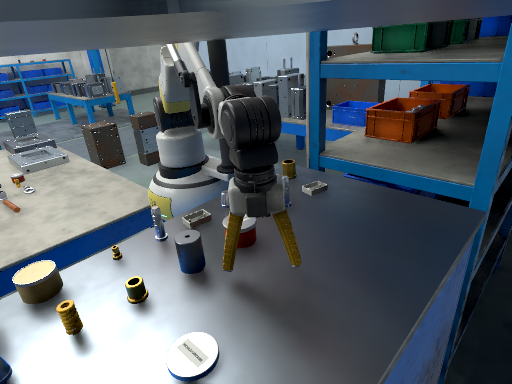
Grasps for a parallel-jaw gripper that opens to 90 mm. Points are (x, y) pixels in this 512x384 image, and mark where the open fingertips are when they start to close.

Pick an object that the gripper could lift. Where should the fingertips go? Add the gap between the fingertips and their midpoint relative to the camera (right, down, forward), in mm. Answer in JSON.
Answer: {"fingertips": [[54, 328], [86, 312]], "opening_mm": 47, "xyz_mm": [-290, 201, 512]}

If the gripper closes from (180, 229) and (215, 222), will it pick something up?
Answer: No

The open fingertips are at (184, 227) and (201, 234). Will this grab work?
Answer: No

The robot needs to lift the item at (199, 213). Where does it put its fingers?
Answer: [[180, 224], [214, 218]]

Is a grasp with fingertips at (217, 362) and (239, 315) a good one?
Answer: No

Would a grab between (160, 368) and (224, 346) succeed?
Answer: Yes

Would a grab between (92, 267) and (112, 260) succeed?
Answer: No

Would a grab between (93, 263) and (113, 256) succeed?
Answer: No

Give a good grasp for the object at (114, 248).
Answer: [[108, 259], [127, 252]]

